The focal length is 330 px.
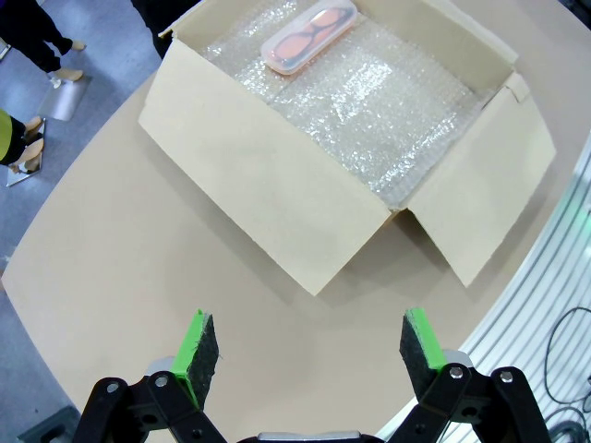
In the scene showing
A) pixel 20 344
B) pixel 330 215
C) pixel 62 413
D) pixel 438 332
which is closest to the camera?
pixel 330 215

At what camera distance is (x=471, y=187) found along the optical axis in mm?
309

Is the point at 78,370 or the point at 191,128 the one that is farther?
the point at 78,370

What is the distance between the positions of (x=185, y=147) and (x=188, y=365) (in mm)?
329

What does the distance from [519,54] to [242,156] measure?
1.617 feet

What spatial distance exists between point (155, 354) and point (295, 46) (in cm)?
46.1

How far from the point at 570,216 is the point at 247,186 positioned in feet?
2.077

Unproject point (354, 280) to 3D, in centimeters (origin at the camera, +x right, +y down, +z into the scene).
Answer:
(7.1, 6.4, 39.4)

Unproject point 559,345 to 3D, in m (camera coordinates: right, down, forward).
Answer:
(0.514, 0.232, 0.478)

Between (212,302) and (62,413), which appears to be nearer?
(212,302)

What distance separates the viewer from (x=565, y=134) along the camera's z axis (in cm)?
39.7

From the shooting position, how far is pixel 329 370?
379mm

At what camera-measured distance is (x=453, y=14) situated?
0.337m

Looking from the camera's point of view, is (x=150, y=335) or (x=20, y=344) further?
(x=20, y=344)

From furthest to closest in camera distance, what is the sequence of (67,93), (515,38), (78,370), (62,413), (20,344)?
(67,93), (20,344), (62,413), (515,38), (78,370)

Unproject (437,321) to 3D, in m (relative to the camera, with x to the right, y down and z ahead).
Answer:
(0.175, 0.117, 0.377)

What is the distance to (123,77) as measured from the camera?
1554 mm

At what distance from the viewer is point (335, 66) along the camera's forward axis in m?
0.432

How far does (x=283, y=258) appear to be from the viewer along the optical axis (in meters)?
0.353

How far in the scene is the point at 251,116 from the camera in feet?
1.108

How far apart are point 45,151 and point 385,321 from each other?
2.030 metres

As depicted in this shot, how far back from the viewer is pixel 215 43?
43.1cm

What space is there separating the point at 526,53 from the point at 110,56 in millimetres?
2028
